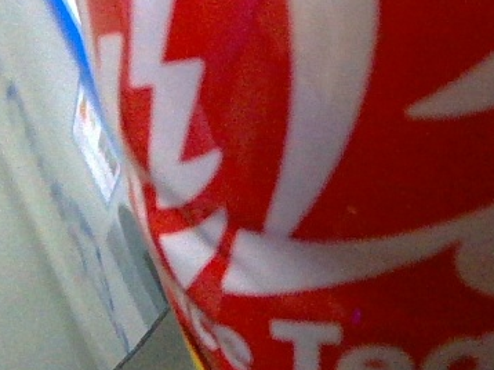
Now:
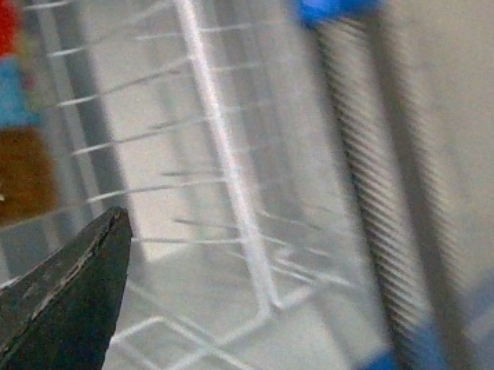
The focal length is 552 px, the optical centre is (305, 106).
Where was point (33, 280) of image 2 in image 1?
on the gripper
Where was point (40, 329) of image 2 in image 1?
on the gripper
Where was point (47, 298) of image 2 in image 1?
on the gripper
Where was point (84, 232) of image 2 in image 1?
on the gripper
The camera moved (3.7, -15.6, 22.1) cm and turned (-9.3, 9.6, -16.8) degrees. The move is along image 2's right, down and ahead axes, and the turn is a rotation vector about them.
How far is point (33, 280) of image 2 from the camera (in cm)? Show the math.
Same point in image 1: it moves with the camera, so can't triangulate
Depth by eye ~ 7.7 cm
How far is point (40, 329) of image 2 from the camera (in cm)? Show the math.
Same point in image 1: it moves with the camera, so can't triangulate
Depth by eye ~ 7.1 cm
